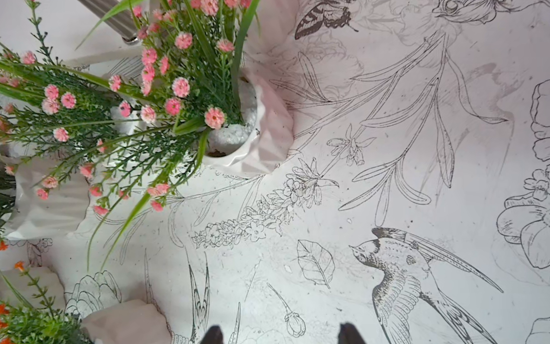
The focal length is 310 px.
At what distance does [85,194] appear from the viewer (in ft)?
1.330

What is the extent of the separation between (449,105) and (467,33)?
65 millimetres

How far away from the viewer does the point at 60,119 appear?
0.283m

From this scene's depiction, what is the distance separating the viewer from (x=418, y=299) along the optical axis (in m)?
0.275

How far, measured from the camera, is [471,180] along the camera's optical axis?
271mm

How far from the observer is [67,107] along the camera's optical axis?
226mm

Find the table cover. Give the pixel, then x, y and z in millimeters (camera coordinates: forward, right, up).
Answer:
(469, 182), at (272, 170, -9)

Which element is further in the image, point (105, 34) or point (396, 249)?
point (105, 34)

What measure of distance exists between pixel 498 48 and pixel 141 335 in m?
0.422

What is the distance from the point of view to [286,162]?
0.328m

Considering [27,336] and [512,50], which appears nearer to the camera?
[27,336]

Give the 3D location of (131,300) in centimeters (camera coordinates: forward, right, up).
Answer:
(37.3, -16.9, -14.1)

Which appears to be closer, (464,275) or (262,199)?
(464,275)

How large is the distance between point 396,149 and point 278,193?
0.122 metres

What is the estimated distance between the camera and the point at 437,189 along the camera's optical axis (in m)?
0.279

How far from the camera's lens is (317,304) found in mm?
303

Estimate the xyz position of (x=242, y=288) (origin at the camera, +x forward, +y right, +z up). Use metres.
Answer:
(0.329, -0.033, -0.113)

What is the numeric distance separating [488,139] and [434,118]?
47 millimetres
